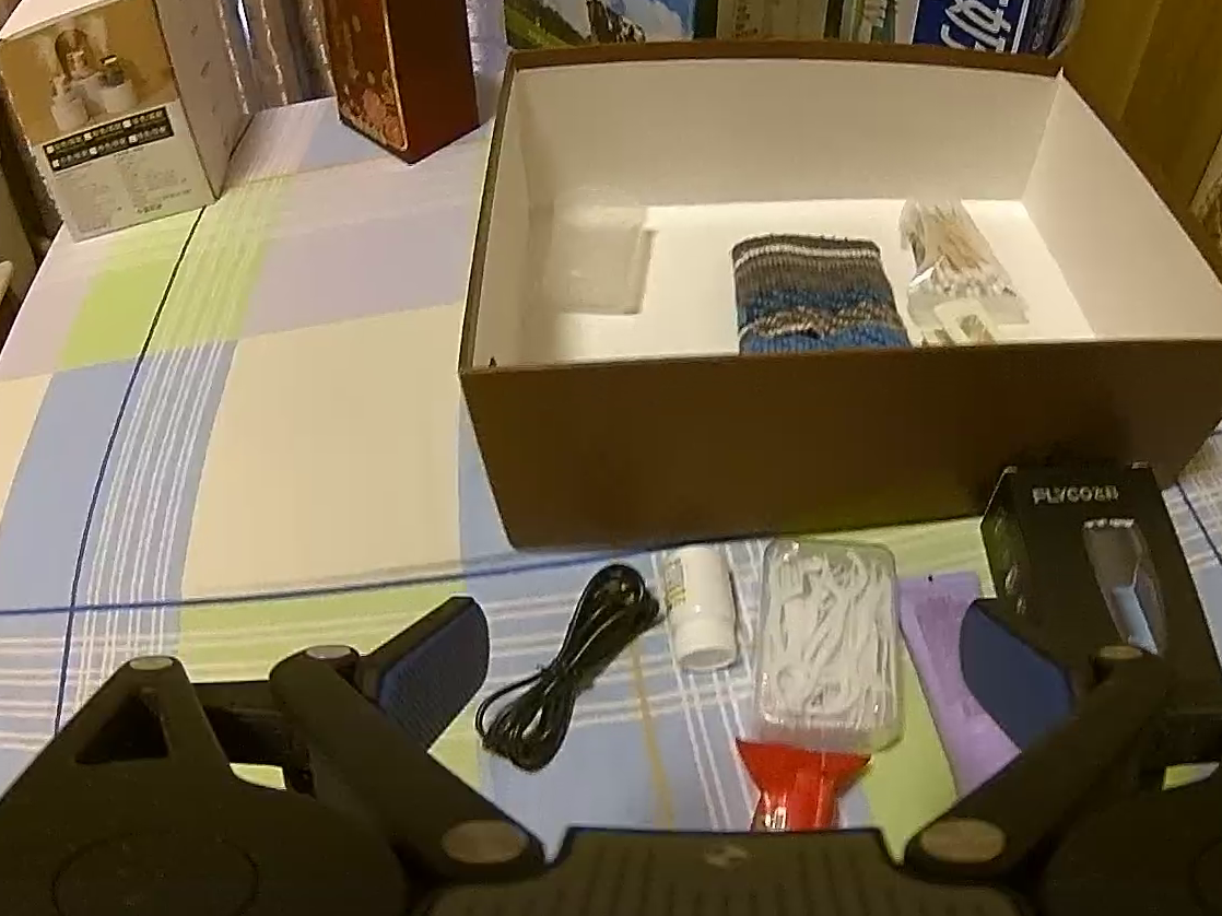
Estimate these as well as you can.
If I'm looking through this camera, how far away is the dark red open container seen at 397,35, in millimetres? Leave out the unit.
456
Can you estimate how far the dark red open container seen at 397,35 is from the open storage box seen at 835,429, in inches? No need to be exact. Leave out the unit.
15
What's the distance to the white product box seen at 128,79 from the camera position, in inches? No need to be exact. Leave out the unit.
16
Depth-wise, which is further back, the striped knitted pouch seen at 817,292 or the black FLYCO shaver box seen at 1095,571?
striped knitted pouch
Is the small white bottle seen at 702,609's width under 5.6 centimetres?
yes
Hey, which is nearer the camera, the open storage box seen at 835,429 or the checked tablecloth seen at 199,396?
open storage box
